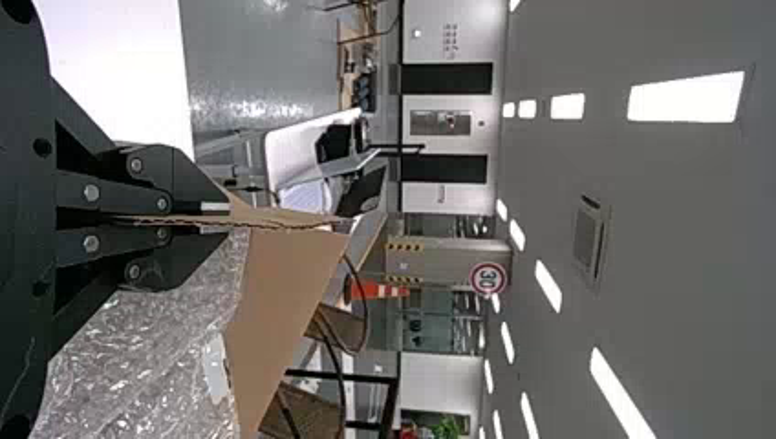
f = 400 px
The span of the red-rimmed round sign at (489, 273) from edge to edge is 0.48 m.
From the viewpoint of this photo, the red-rimmed round sign at (489, 273) is 5.24 m away.
